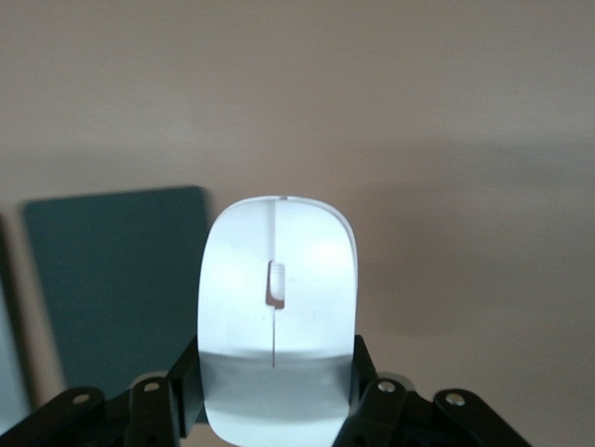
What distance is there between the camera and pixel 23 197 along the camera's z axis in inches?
11.37

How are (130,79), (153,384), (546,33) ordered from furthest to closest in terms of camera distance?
(130,79)
(546,33)
(153,384)

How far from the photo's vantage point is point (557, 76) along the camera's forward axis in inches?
9.20

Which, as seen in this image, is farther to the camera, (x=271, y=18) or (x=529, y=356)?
(x=529, y=356)

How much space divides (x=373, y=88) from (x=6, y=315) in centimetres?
34.9

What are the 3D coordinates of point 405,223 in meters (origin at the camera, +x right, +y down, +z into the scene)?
(0.077, -0.003, 0.262)

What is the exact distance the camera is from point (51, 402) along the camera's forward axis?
0.104 metres

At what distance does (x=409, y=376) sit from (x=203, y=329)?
218 millimetres

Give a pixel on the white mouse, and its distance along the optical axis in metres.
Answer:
(278, 307), 0.122 metres

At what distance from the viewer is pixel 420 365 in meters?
0.284

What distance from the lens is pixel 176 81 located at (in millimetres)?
259

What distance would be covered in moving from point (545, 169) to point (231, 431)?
0.252 metres

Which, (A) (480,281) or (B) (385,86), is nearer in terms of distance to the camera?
(B) (385,86)

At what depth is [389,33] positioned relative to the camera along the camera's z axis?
23.9 centimetres

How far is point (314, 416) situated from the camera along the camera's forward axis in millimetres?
131

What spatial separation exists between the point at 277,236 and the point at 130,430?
2.61 inches

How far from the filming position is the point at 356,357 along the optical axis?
0.137 metres

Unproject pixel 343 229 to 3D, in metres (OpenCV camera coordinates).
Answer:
(0.014, 0.001, 0.119)
